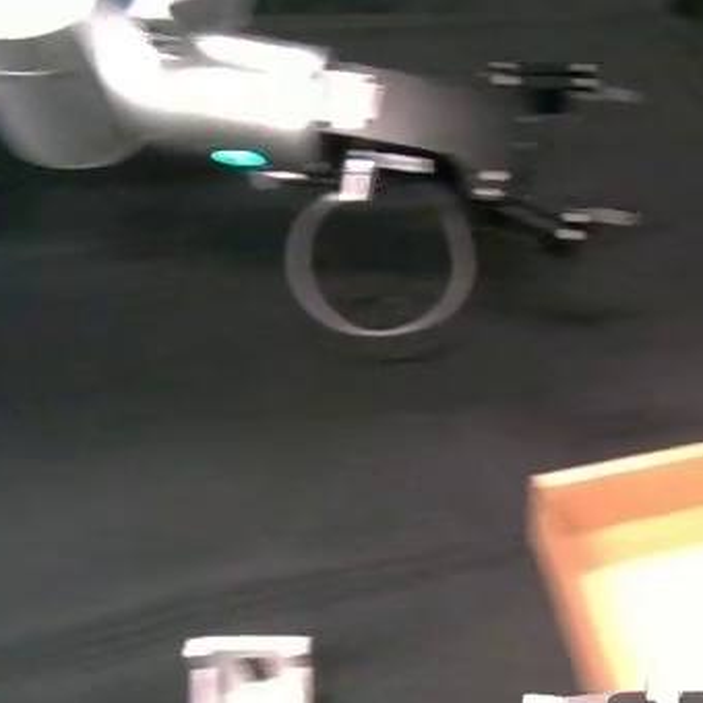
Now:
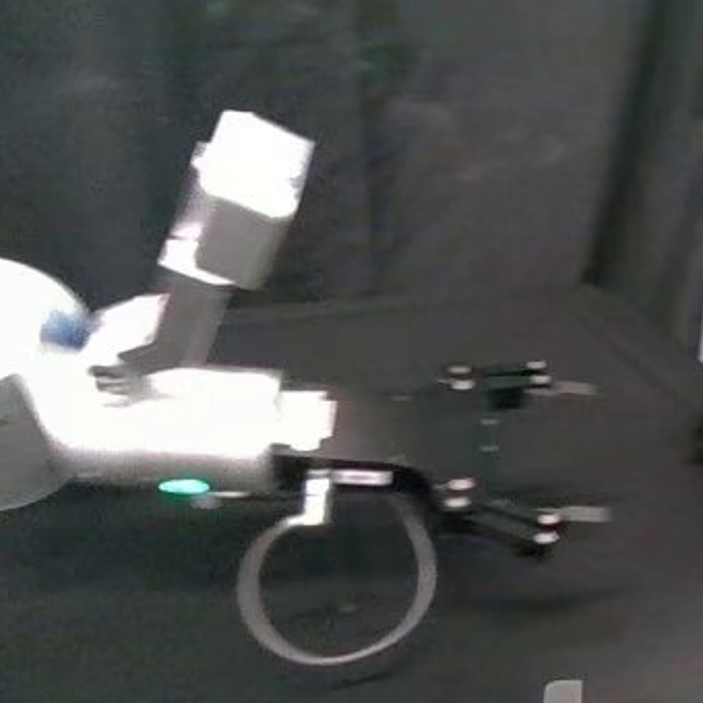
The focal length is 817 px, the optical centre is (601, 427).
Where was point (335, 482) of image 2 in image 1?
[378, 166]
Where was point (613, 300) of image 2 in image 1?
[696, 32]
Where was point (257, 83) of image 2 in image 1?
out of view
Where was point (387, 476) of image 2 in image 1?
[427, 164]
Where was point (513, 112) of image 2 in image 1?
out of view
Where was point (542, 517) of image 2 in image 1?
[568, 215]
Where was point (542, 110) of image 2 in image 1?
out of view
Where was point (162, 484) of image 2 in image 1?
[215, 153]
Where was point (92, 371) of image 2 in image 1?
[142, 24]
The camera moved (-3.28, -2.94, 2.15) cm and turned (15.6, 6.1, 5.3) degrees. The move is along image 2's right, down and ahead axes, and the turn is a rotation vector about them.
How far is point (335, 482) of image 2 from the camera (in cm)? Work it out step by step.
Same point in image 1: (378, 166)
Lens distortion: small
With the camera's turn undone = (378, 166) rotated by (-15.6, -6.1, -5.3) degrees = (280, 417)
Shift in y = 417 - 482 = -65 px
Pixels from centre = 417 - 427 = -10 px
Depth = (focal length · move down - pixels from centre · move ahead) / shift = (817 · (-2.94) - (-10) · 2.15) / (-65) = (-2401.98 - (-21.5)) / (-65) = -2380.48 / (-65) = 36.6 cm
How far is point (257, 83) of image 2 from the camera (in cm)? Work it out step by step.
Same point in image 1: out of view, so can't triangulate
Estimated depth ≈ 74.5 cm
